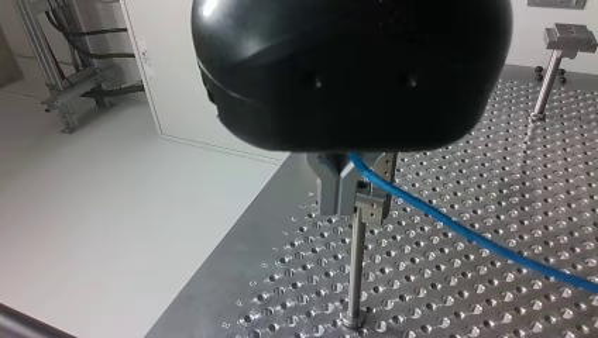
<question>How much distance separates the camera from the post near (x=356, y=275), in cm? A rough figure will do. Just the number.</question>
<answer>28</answer>
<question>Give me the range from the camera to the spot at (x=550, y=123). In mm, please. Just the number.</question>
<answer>520</answer>
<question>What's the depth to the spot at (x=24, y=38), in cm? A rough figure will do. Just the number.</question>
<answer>219</answer>
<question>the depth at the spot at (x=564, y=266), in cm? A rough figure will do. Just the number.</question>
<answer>34</answer>
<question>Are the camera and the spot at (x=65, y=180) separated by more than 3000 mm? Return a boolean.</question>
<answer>False</answer>
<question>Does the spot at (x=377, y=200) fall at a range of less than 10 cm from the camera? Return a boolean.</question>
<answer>False</answer>
